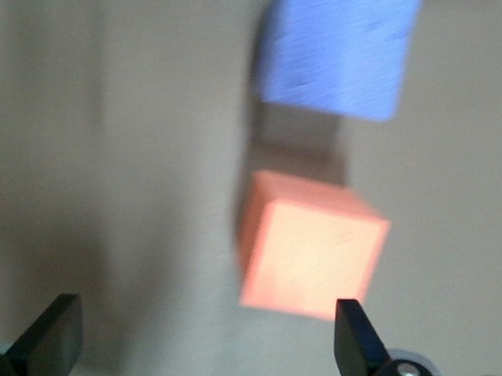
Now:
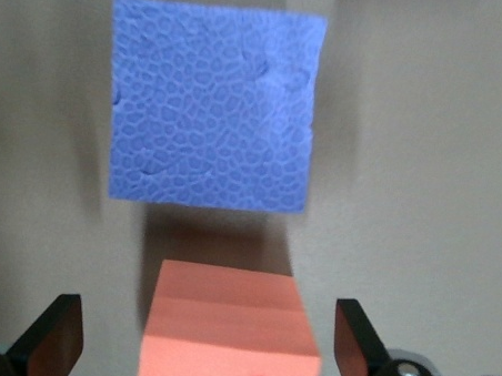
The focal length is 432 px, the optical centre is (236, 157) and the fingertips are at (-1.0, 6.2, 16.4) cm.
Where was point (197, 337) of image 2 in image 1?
[308, 203]
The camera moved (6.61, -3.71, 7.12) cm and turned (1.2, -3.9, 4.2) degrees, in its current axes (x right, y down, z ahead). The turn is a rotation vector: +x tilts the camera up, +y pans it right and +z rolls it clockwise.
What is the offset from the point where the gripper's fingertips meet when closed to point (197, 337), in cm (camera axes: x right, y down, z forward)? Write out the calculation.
In image 1: (308, 203)
Lens distortion: small
With the camera's turn undone = (308, 203) rotated by (-1.2, 3.9, -4.2) degrees = (342, 206)
Parallax in x = 342 − 197 = 145 px
Pixels from centre = 342 − 236 = 106 px
Depth = (focal length × move right − pixels from centre × move ahead) ÷ parallax = (432 × 6.61 − 106 × 7.12) ÷ 145 = (2855.52 − 754.72) ÷ 145 = 2100.8 ÷ 145 = 14.5 cm
Right of the camera = (x − centre x) × depth ÷ focal length = (197 − 236) × 14.5 ÷ 432 = -1.3 cm
Down from the camera = (y − centre y) × depth ÷ focal length = (337 − 157) × 14.5 ÷ 432 = 6.0 cm
From the fingertips = (right, down, depth) − fingertips = (-1.3, 6.0, 14.5) − (-1.0, 6.2, 16.4) = (-0.3, -0.2, -1.9) cm
Would closing now pinch that exact spot? yes
